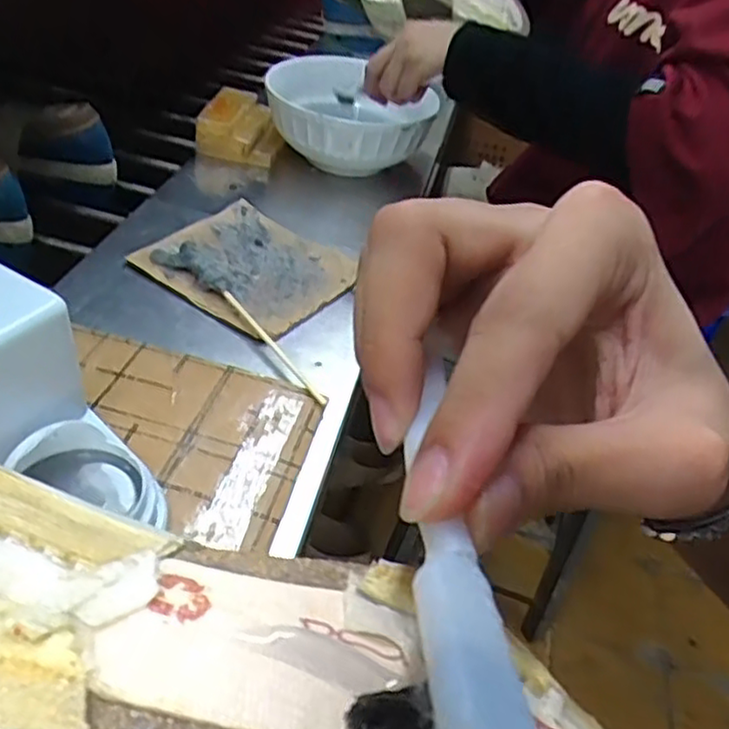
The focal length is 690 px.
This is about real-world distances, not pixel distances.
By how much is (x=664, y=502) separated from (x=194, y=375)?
1.164 feet

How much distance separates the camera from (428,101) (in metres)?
0.745

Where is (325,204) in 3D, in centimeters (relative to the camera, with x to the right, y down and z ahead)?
(-4.3, -17.4, 74.3)

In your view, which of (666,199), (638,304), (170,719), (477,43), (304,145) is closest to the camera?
(170,719)

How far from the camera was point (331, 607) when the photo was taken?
117mm

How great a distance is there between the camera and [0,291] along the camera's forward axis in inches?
12.85

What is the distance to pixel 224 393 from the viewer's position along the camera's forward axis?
44.1 centimetres

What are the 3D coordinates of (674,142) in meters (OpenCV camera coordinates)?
(0.246, -0.176, 0.542)

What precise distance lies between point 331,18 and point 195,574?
0.835 metres

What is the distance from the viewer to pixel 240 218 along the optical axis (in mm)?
612

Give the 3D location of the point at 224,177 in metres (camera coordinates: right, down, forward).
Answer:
(-0.144, -0.192, 0.702)

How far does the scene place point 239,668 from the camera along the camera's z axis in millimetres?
99

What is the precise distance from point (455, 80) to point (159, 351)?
38.0cm

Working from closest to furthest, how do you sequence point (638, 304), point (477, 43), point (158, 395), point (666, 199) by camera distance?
point (638, 304) < point (158, 395) < point (666, 199) < point (477, 43)

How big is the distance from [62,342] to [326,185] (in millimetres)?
442

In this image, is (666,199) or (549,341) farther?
(666,199)

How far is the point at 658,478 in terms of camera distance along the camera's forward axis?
14.1 cm

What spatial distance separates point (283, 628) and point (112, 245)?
0.529m

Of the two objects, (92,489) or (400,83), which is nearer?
(92,489)

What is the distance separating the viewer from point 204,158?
28.07 inches

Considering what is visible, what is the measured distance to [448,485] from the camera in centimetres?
11.9

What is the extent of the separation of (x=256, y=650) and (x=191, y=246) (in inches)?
18.90

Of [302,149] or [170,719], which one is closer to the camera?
[170,719]
